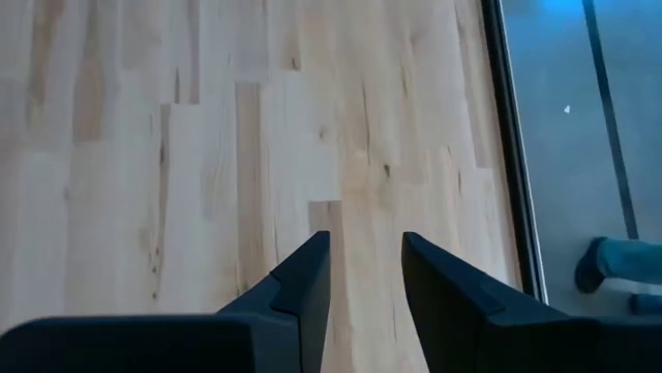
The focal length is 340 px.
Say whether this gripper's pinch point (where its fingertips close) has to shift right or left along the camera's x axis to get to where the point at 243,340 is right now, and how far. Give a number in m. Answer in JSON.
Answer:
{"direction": "left", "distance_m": 0.021}

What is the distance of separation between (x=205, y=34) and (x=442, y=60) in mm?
349

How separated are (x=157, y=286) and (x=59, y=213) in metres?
0.129

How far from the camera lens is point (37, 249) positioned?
13.59 inches

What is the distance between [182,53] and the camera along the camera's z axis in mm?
419

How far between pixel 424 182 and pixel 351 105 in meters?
0.152

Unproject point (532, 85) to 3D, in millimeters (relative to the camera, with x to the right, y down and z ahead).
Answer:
(964, -507, 1645)

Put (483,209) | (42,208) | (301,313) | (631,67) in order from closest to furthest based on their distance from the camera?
(301,313) < (42,208) < (483,209) < (631,67)

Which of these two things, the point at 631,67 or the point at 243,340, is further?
the point at 631,67

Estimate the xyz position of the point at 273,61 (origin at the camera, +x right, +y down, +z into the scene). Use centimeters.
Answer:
(-8.5, -17.0, 44.9)

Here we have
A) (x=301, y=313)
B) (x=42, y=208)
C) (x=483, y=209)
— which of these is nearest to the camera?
(x=301, y=313)

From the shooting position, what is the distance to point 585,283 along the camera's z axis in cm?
153.2

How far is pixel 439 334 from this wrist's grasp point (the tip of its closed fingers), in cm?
3.8

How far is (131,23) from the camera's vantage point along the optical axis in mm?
408

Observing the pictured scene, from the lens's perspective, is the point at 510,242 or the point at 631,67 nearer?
the point at 510,242

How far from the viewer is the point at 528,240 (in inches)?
19.67

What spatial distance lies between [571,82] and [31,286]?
216.9 centimetres

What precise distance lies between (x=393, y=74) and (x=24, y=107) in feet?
1.489

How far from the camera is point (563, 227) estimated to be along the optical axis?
61.06 inches

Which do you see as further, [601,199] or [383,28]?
[601,199]

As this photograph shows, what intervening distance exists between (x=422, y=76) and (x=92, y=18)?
43.9 centimetres

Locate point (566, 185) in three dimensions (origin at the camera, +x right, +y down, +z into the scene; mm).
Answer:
(1101, -10, 1597)

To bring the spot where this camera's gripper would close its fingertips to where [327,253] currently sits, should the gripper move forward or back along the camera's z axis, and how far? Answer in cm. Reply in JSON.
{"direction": "back", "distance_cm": 2.0}

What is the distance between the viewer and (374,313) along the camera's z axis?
42.9cm

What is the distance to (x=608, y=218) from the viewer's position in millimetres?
1634

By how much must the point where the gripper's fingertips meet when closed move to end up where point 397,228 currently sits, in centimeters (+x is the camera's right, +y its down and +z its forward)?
(7.2, 3.6, 34.8)

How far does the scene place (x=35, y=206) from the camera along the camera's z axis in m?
0.351
